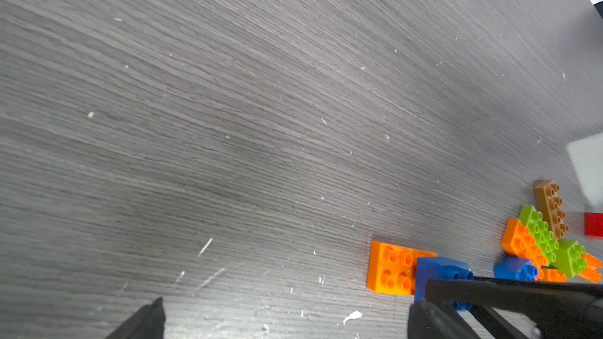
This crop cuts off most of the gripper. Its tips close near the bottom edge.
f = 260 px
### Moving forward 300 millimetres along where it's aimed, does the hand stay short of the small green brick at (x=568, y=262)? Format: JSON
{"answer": false}

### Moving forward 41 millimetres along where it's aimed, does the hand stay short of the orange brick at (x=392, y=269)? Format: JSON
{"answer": true}

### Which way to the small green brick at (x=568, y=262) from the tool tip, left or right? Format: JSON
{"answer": "right"}

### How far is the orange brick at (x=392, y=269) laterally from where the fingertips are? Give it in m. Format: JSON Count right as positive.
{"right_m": 0.082}

